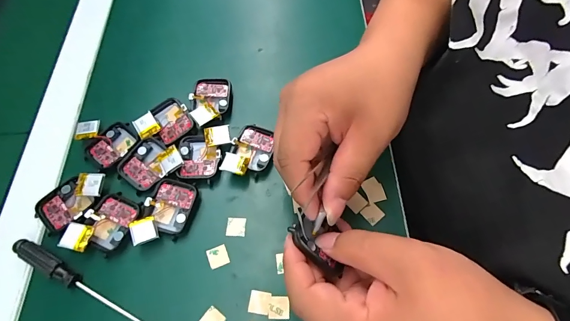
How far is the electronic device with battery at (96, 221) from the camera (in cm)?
26.8
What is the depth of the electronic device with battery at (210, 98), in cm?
32.5
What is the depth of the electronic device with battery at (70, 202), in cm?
27.8
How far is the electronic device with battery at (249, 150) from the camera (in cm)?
29.8
